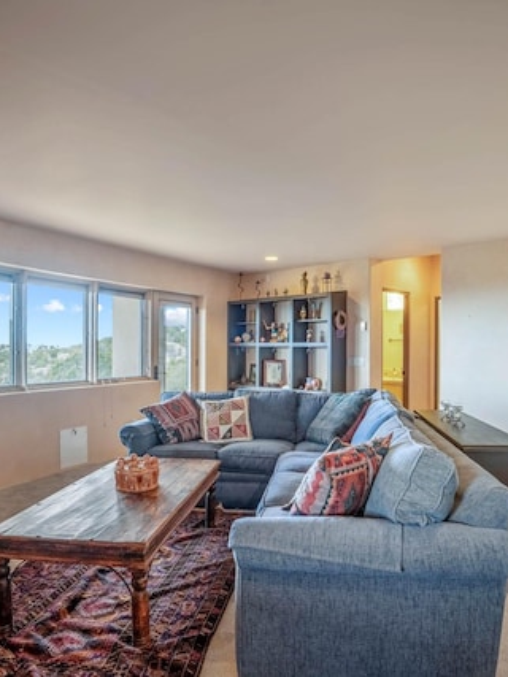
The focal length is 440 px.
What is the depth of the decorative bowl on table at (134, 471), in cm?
244.9
